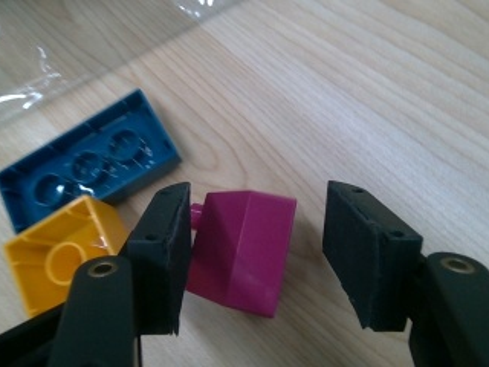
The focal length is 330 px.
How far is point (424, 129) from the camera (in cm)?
12.2
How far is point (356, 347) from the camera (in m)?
0.106
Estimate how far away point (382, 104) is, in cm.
12.7
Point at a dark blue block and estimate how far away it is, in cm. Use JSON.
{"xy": [112, 155], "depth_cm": 12.1}
